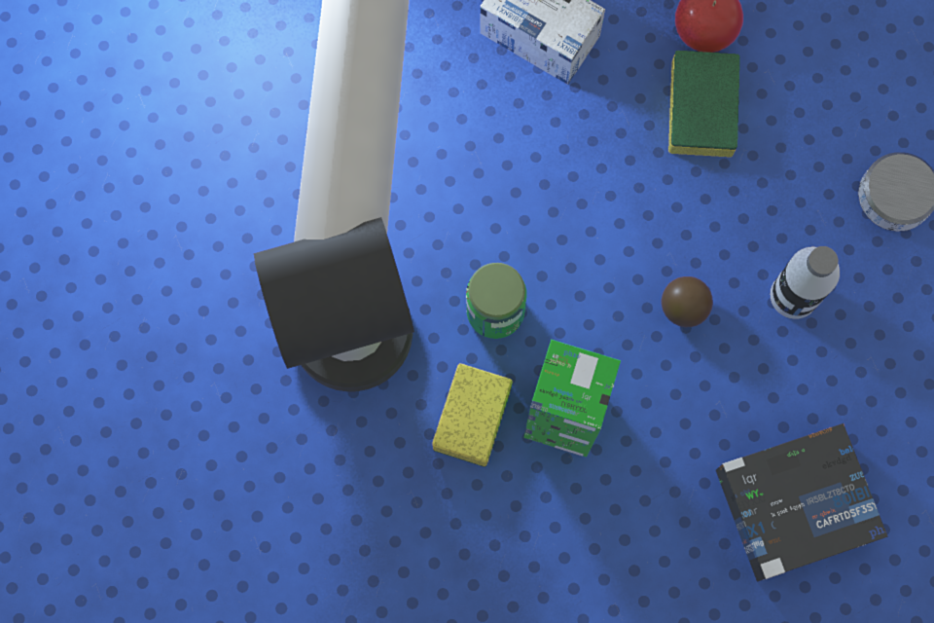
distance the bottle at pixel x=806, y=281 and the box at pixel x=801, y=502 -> 23 centimeters
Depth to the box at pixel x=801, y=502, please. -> 167 centimeters
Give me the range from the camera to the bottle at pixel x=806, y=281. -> 166 centimeters
